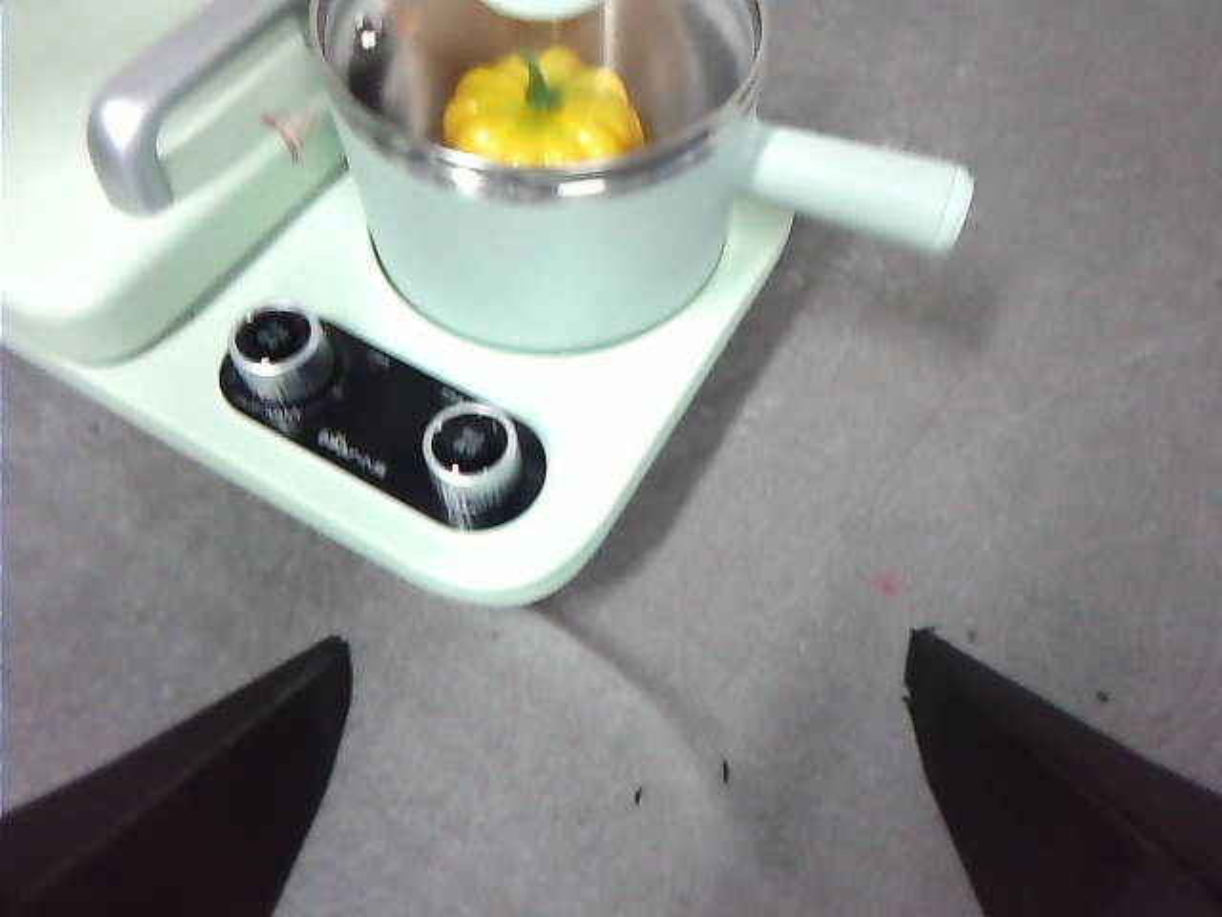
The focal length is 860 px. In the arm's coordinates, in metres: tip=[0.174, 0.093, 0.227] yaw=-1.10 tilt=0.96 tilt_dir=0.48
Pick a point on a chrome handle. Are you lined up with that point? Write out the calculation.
Chrome handle: at (134, 104)
Going straight down, the gripper lands at: (631, 879)
Error right in the picture ≈ -0.175 m
Error up in the picture ≈ 0.225 m
Picture right, in the arm's axes = (cos(yaw), sin(yaw)) = (cos(-1.10), sin(-1.10)) = (0.454, -0.891)
Picture up, in the arm's axes = (-sin(yaw), cos(yaw)) = (0.891, 0.454)
Move = error right × picture right + error up × picture up = -0.175 × (0.454, -0.891) + 0.225 × (0.891, 0.454) = (0.121, 0.258) m
Goal = tip + move = (0.174, 0.093) + (0.121, 0.258) = (0.295, 0.351) m
Distance to move = √(0.121² + 0.258²) = 0.285 m
Lined up (within 0.02 m)? 0.285 ≥ 0.02, so no
